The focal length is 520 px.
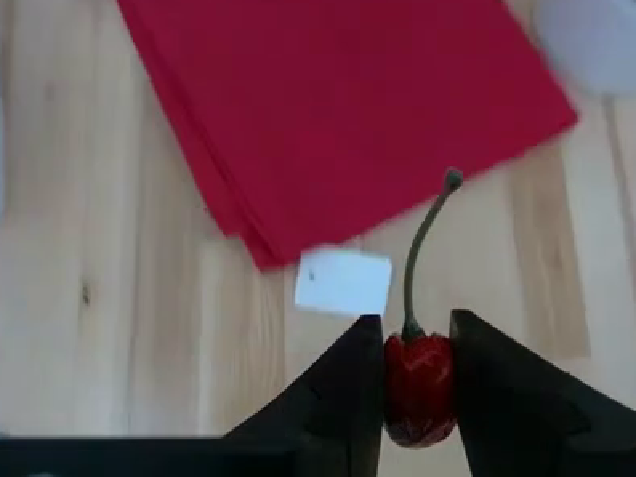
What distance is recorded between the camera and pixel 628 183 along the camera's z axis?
0.319 metres

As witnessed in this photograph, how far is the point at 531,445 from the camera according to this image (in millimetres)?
61

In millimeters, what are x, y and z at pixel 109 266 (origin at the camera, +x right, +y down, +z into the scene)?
(-109, 15, 283)

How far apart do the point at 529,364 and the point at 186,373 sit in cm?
22.4

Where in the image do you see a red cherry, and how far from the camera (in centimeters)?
[420, 384], 9.1 centimeters

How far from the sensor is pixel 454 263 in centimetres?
29.7

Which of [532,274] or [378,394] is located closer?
[378,394]

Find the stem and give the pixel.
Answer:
(410,271)

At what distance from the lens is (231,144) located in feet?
0.968

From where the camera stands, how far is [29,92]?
12.04 inches

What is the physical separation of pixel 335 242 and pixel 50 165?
0.527 feet

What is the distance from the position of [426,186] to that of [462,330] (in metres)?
0.215

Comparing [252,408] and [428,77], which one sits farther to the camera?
[428,77]

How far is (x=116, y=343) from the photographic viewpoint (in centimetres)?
27.3

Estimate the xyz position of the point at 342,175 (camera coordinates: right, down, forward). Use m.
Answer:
(0.014, -0.036, 0.296)

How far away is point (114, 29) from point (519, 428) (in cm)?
32.9

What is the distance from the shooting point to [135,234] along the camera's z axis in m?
0.288

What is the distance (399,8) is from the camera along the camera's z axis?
327mm

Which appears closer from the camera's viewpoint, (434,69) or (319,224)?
(319,224)
